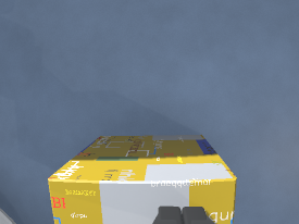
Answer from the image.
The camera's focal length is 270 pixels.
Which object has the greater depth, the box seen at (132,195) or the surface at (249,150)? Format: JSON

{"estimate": "surface at (249,150)"}

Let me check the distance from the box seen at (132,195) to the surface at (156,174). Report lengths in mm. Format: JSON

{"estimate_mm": 14}

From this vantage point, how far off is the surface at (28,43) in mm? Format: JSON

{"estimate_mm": 196}

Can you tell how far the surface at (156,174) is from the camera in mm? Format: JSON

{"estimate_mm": 108}

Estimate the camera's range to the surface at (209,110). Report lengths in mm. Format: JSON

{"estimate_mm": 194}

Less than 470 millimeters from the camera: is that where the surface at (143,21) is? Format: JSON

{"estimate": true}

